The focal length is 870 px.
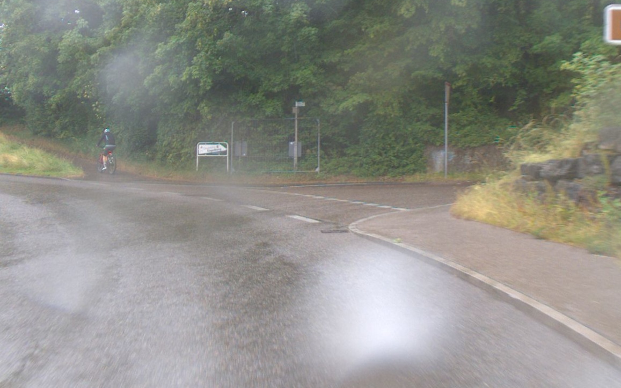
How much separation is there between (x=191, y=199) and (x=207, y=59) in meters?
8.71

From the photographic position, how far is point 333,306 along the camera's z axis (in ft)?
27.6

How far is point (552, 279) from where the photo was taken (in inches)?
395

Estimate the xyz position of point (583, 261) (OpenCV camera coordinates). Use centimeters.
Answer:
(330, 78, 1053)

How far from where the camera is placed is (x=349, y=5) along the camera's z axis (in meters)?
32.4

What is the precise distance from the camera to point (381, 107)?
28754mm

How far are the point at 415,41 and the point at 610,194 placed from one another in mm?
16564

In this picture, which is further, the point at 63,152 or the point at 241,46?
the point at 63,152

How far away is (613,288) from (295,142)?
22223 mm

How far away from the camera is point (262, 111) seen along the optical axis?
1208 inches

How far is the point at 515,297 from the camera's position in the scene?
8.59 meters

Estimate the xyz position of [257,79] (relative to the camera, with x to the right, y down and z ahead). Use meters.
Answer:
(-1.89, -3.94, 31.01)

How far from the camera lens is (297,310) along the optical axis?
806 centimetres

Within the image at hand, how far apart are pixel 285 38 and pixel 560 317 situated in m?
22.4

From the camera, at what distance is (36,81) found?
41731 millimetres

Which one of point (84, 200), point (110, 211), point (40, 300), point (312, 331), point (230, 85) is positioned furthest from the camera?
point (230, 85)

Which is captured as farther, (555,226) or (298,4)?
(298,4)

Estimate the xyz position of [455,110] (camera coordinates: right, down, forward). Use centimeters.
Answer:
(507, -279, 3022)

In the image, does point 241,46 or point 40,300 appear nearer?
point 40,300

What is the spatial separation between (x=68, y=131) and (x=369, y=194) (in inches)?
988

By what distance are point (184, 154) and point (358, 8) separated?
8.62 metres

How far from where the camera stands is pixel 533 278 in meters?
9.59

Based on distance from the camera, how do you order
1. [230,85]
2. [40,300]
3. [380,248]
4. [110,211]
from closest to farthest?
1. [40,300]
2. [380,248]
3. [110,211]
4. [230,85]
